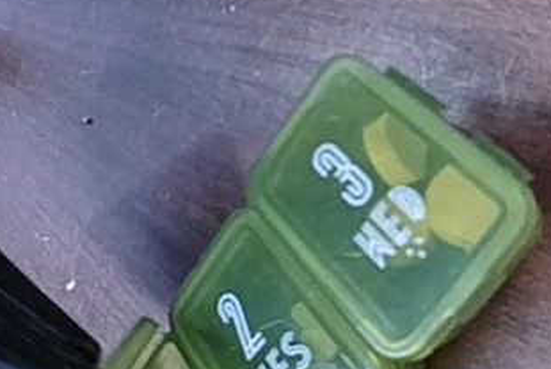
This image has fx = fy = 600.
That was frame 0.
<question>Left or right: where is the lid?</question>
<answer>right</answer>
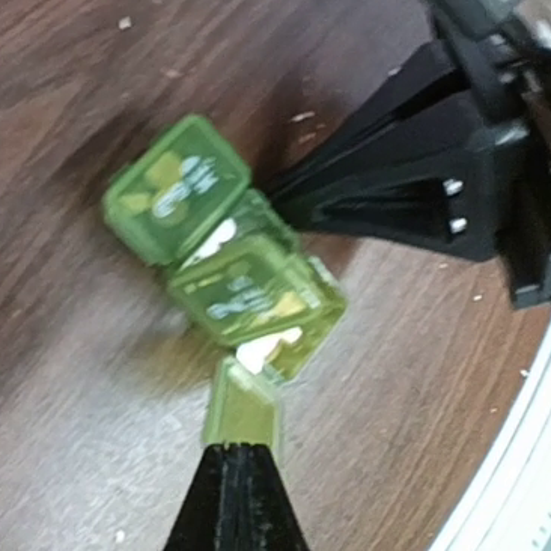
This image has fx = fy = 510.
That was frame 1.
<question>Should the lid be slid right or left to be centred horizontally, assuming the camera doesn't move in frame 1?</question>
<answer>right</answer>
